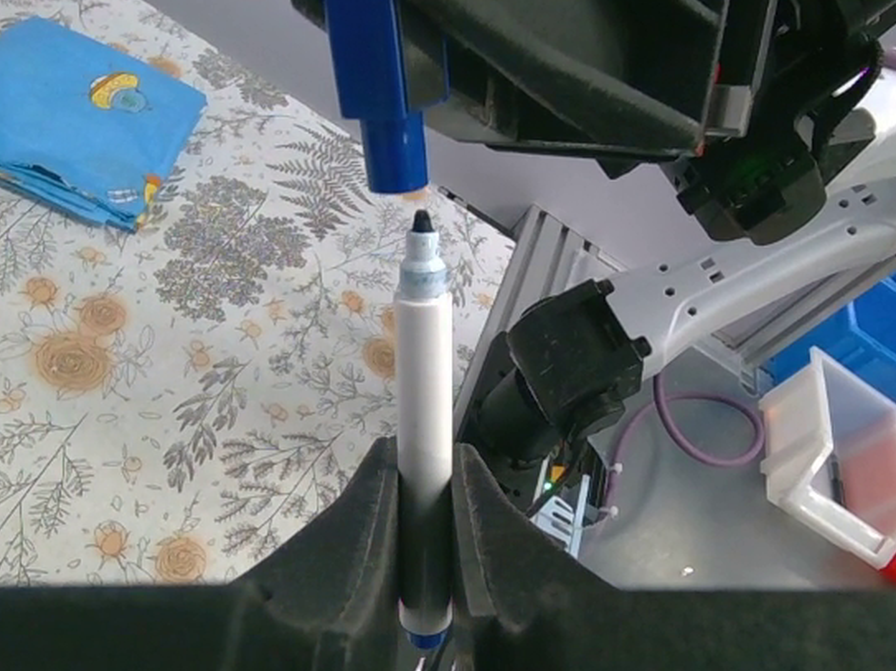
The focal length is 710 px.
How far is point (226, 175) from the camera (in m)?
0.58
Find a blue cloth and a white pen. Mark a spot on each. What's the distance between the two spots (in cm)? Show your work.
Blue cloth: pixel (65, 119), depth ≈ 50.9 cm
White pen: pixel (419, 299), depth ≈ 10.6 cm
Gap across the image ≈ 31.7 cm
Depth gap = 50.9 − 10.6 = 40.3 cm
Total distance = √(gap across the image² + depth gap²) = √(31.7² + 40.3²) = 51.3 cm
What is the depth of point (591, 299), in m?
0.45
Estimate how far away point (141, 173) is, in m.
0.52
